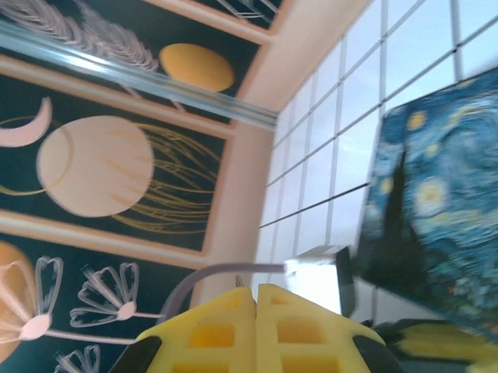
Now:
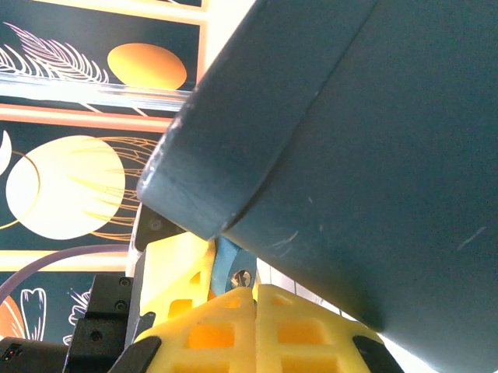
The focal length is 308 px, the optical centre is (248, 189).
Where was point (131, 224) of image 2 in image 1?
[150, 215]
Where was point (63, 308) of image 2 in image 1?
[74, 283]
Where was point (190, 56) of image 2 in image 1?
[240, 66]
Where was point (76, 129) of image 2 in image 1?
[114, 110]
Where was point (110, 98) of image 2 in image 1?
[152, 86]
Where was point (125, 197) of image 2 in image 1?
[150, 187]
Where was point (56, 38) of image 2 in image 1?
[121, 23]
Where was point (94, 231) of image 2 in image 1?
[115, 215]
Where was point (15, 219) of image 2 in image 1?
[42, 188]
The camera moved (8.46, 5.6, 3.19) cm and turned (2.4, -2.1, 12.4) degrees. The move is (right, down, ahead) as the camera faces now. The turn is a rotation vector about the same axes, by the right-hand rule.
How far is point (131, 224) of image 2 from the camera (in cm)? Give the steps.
Same point in image 1: (150, 215)
Lens distortion: small
Corrected for the turn = (150, 215) rotated by (-2.4, 2.1, -12.4) degrees = (171, 247)
Parallax in x = 171 - 131 = 40 px
Pixels from centre = 171 - 248 = -77 px
Depth = (focal length * move right - pixels from centre * move ahead) / parallax = (308 * 8.46 - (-77) * 3.19) / 40 = (2605.68 - (-245.63)) / 40 = 2851.31 / 40 = 71.3 cm
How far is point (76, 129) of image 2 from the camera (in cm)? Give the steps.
Same point in image 1: (114, 110)
Lens distortion: small
Corrected for the turn = (114, 110) rotated by (-2.4, 2.1, -12.4) degrees = (116, 153)
Parallax in x = 116 - 76 = 40 px
Pixels from centre = 116 - 248 = -132 px
Depth = (focal length * move right - pixels from centre * move ahead) / parallax = (308 * 8.46 - (-132) * 3.19) / 40 = (2605.68 - (-421.08)) / 40 = 3026.76 / 40 = 75.7 cm
